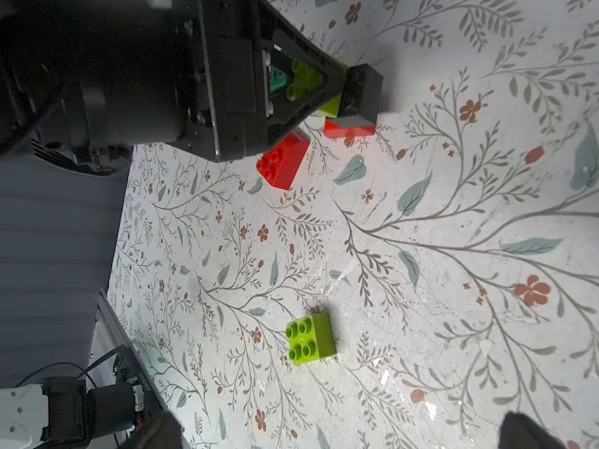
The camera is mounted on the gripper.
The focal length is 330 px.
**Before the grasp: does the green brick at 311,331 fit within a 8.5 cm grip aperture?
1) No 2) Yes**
2) Yes

